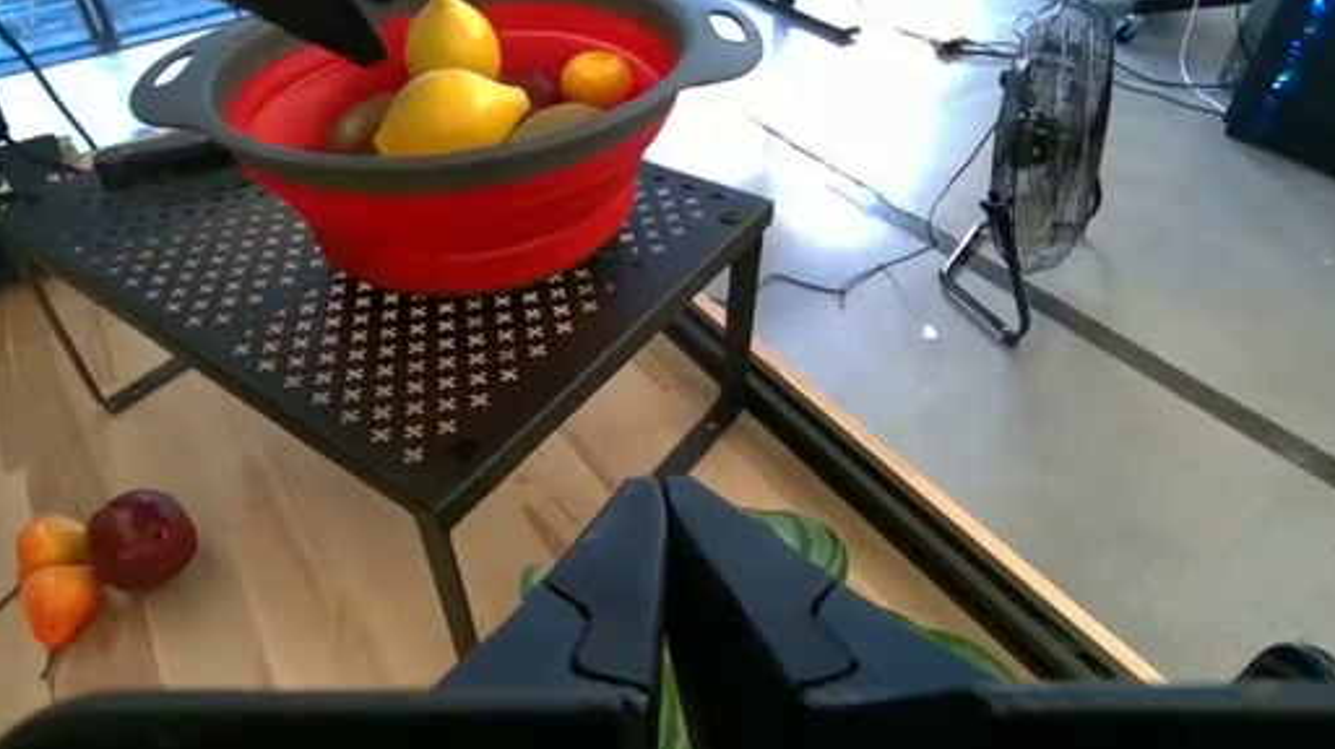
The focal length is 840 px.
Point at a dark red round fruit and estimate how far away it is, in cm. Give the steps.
Position in the image: (144, 539)
Endpoints: (118, 496), (160, 580)
Span in the image = √((160 − 118)² + (580 − 496)²) = 94 px
Physical span ≈ 4.4 cm
Depth = focal length × physical span ÷ span in the image = 840 × 4.4 ÷ 94 = 39.3 cm
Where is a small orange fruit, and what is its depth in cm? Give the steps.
Position in the image: (594, 84)
Endpoints: (560, 79), (631, 79)
Span in the image = 631 − 560 = 71 px
Physical span ≈ 3.1 cm
Depth = focal length × physical span ÷ span in the image = 840 × 3.1 ÷ 71 = 36.7 cm
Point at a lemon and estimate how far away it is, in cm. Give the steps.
Position in the image: (456, 113)
Endpoints: (389, 111), (524, 111)
Span in the image = 524 − 389 = 135 px
Physical span ≈ 5.4 cm
Depth = focal length × physical span ÷ span in the image = 840 × 5.4 ÷ 135 = 33.6 cm
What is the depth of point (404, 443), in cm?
28.4
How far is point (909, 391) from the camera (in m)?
1.671
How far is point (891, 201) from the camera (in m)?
2.195
